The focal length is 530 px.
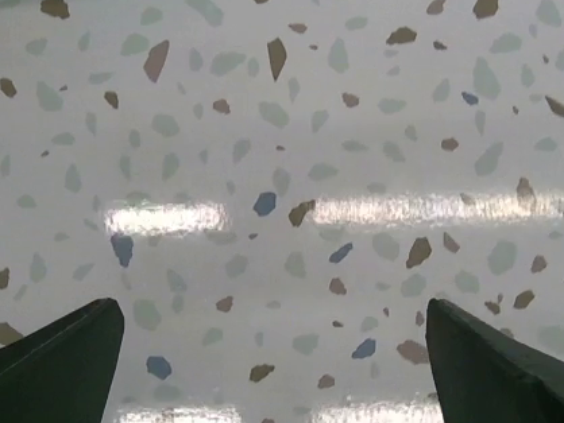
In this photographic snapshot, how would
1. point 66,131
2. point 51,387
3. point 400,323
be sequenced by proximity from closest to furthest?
point 51,387 < point 400,323 < point 66,131

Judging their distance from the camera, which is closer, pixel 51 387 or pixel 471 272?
pixel 51 387

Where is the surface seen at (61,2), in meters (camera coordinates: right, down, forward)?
(-0.139, -0.132, 0.336)

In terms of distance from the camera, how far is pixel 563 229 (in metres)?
0.308

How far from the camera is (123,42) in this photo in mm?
331

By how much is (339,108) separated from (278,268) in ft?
0.341

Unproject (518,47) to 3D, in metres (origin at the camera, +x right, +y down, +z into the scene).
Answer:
(0.147, -0.102, 0.322)

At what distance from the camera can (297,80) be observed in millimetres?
325

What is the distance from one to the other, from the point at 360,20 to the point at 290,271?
0.161 meters

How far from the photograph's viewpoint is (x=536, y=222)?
0.309 metres

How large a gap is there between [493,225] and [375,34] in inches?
5.42

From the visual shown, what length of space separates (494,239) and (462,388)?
0.214 metres

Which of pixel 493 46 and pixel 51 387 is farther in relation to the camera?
pixel 493 46

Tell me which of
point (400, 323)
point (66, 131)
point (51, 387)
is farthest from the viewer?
point (66, 131)

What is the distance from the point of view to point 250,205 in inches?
12.45

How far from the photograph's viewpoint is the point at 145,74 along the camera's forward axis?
0.328 meters

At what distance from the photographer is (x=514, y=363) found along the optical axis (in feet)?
0.306

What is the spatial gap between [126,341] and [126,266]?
0.044 metres

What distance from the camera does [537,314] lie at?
0.993 ft

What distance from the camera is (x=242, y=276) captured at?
0.311 m

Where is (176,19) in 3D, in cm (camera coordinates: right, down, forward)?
(-6.6, -12.0, 33.2)

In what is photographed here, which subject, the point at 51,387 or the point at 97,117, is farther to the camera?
the point at 97,117

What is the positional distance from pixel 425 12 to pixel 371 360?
0.708 ft
